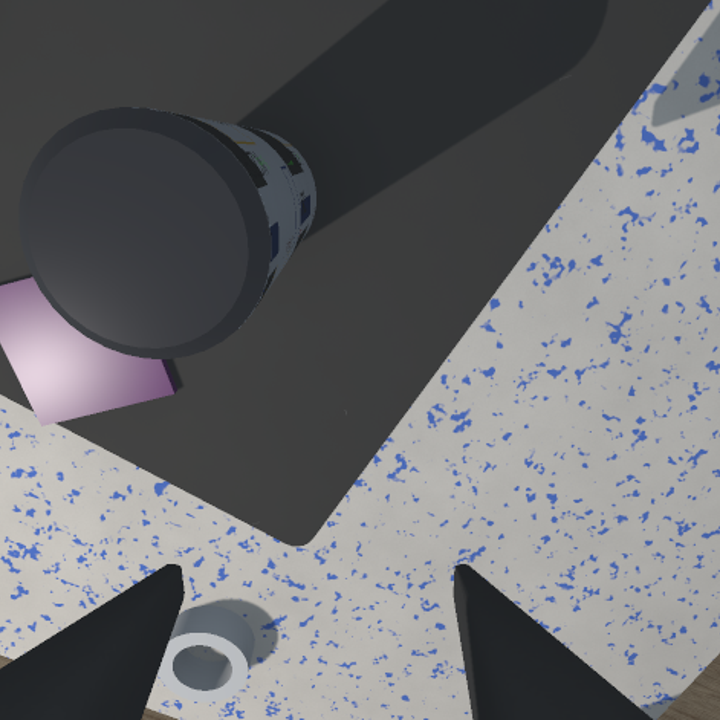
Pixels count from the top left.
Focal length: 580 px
Up or down in image to aim the jaws at the roll of tape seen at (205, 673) = Down.
L/R of the tile seen at (66, 358) w.r.t. gripper = Left.
sideways and up-down gripper shift to the can = Left by 0.033 m, up by 0.059 m.
fingers to the can forward along the gripper's pointing direction = 0.034 m.
the roll of tape observed depth = 0.324 m.
